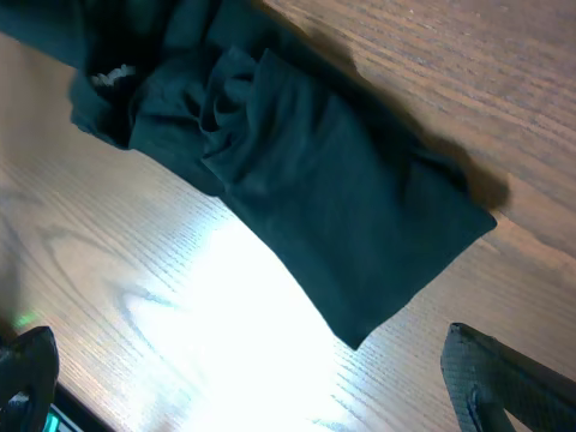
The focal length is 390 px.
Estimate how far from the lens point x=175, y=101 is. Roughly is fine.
0.29 m.
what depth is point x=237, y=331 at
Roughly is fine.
0.36 m.
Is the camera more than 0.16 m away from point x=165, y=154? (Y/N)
Y.
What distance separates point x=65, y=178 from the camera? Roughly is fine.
0.39 m.
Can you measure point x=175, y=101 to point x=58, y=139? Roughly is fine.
0.18 m.
